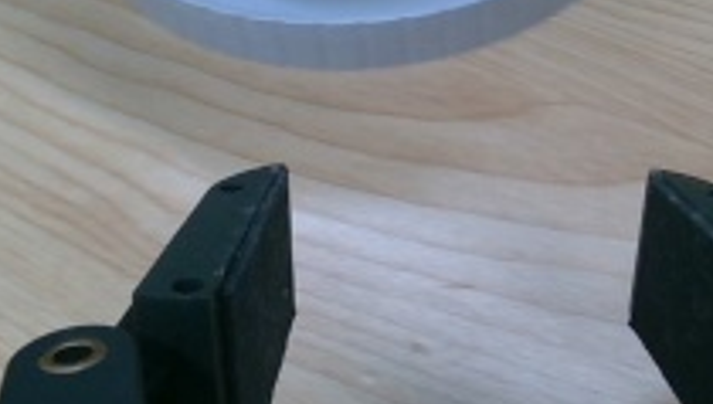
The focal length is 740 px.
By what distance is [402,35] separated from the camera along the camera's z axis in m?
0.178

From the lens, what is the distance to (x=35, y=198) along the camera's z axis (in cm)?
17.4

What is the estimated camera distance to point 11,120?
0.188 meters

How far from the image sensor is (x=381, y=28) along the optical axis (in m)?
0.176

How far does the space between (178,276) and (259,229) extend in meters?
0.014

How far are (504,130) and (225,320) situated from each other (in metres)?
0.111

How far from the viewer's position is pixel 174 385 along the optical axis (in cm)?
7.4

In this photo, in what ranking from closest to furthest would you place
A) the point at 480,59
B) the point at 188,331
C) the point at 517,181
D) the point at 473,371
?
the point at 188,331 → the point at 473,371 → the point at 517,181 → the point at 480,59

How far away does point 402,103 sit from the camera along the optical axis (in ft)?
0.584

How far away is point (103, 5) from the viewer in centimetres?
20.9

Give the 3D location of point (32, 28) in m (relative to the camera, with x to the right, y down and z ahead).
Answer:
(-0.088, -0.047, 0.207)

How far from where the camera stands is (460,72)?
0.181m

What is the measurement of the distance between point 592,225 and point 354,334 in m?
0.055

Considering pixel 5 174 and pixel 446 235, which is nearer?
pixel 446 235

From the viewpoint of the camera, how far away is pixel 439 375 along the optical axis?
0.140 meters

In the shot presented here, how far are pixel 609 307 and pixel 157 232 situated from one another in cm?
9.7

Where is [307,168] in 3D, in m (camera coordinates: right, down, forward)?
(-0.011, -0.008, 0.170)

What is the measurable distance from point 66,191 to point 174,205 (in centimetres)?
2.7

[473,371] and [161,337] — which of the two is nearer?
[161,337]

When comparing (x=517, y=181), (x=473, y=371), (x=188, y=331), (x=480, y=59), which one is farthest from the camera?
(x=480, y=59)

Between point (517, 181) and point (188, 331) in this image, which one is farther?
point (517, 181)

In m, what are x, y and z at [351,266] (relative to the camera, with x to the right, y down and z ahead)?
(-0.001, 0.013, 0.155)
